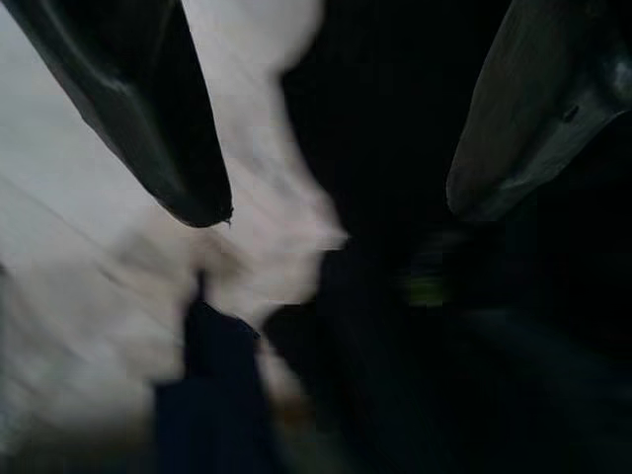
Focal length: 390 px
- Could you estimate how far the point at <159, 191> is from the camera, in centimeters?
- approx. 7.5 centimeters
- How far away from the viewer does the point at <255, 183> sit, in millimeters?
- approx. 857 millimeters
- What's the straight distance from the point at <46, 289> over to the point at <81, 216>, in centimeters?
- approx. 23.0 centimeters
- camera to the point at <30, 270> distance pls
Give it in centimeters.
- approx. 87.6 centimeters
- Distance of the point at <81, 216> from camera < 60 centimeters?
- no
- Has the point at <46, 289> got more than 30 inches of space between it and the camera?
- yes
